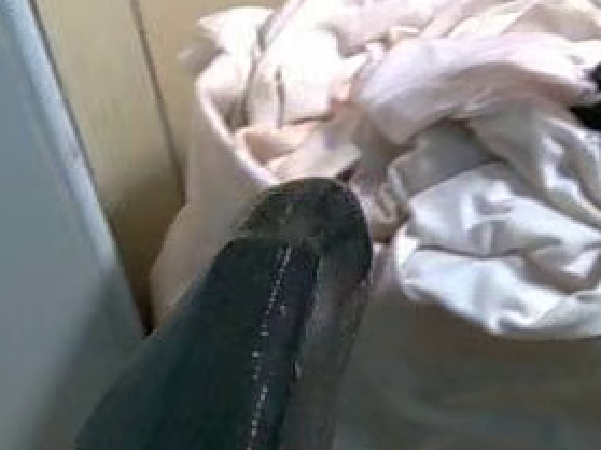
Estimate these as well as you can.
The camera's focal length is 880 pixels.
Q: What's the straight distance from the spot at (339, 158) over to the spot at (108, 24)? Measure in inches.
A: 10.0
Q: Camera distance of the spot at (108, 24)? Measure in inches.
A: 23.0
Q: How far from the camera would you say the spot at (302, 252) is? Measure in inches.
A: 3.1
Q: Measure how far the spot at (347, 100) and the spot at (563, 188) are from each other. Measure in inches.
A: 4.9
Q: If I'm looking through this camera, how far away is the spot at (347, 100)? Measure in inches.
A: 16.6
